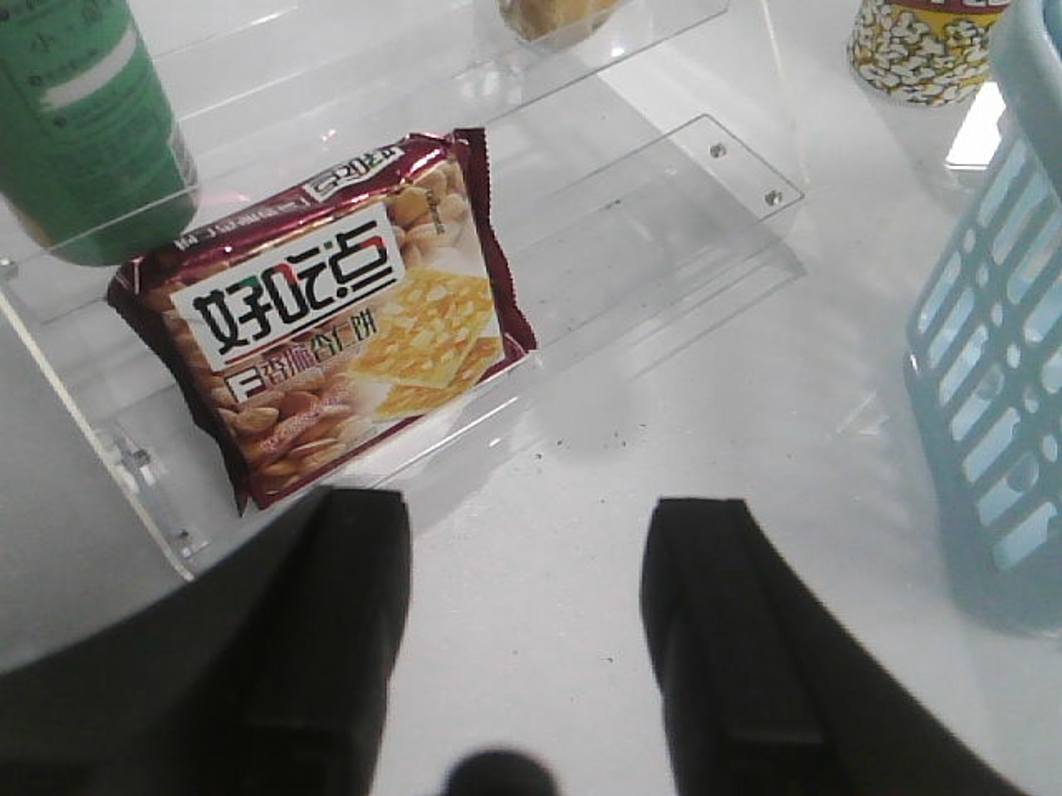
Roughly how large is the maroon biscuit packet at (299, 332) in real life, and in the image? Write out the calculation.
Actual size ≈ 13.3 cm
Edges: (183, 391), (493, 236)
Apparent size = √((493 - 183)² + (391 - 236)²) = 347 px
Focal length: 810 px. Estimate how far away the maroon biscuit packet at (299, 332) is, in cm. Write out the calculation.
Distance = focal length · actual size / apparent size = 810 · 13.3 / 347 = 31.0 cm
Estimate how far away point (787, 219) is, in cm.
46.3
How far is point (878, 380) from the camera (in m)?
0.406
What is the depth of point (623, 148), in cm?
49.3
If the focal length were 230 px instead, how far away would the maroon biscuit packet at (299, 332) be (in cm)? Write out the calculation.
Distance = focal length · actual size / apparent size = 230 · 13.3 / 347 = 8.8 cm
